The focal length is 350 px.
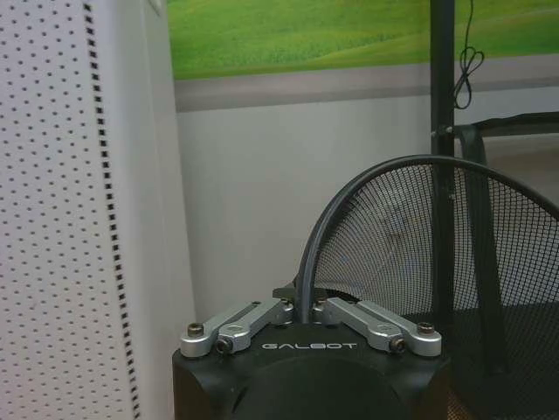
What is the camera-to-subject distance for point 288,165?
0.971 meters

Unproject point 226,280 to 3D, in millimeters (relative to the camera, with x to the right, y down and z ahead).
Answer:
(-159, 194, 1016)

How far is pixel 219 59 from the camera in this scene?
3.044ft

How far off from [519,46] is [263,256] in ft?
2.984

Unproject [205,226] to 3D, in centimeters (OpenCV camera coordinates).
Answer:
(-21.5, 3.4, 99.4)

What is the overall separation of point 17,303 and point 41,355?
0.081 m

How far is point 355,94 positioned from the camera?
94.3 centimetres

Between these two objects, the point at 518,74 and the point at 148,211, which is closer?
the point at 148,211

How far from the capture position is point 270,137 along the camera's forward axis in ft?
3.148

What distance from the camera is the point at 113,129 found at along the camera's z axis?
454 millimetres

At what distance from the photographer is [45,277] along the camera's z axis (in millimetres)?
466

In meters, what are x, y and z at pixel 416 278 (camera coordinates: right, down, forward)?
(0.400, 0.189, 1.011)

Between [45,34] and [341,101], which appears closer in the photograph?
[45,34]

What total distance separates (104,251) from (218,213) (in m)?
0.532

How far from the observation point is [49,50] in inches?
16.80

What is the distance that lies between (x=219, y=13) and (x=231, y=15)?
3.1 cm

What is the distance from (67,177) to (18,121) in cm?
9.2

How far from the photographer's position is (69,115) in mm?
437

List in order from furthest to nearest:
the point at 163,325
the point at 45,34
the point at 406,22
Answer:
the point at 406,22 > the point at 163,325 > the point at 45,34

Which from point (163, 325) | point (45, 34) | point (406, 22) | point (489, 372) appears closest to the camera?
point (45, 34)

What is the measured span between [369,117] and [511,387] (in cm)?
69.4

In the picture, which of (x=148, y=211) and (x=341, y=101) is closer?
(x=148, y=211)

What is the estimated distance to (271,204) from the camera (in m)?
0.986
